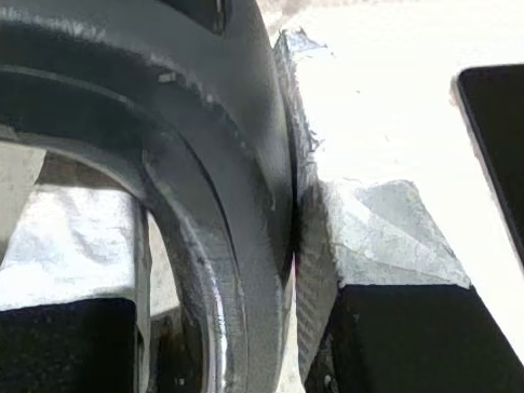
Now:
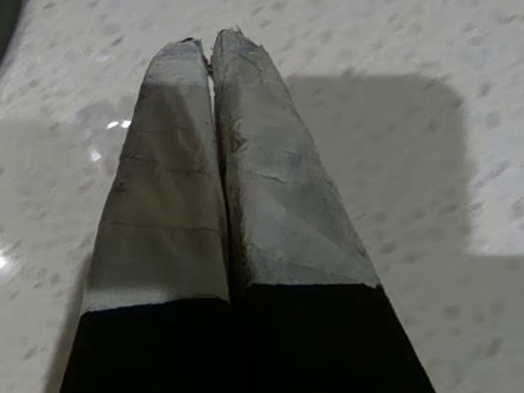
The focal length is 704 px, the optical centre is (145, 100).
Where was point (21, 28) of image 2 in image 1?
out of view
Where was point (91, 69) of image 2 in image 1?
out of view
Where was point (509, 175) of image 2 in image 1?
out of view
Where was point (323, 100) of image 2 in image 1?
out of view
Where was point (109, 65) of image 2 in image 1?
out of view
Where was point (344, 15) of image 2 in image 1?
out of view
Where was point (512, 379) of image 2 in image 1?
out of view
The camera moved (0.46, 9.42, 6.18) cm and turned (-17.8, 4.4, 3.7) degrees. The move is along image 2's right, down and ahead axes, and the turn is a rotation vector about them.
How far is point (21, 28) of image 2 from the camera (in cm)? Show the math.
In image 1: out of view, so can't triangulate
Estimated depth ≈ 19.8 cm
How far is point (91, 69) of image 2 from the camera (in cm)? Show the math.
In image 1: out of view, so can't triangulate
Estimated depth ≈ 19.2 cm
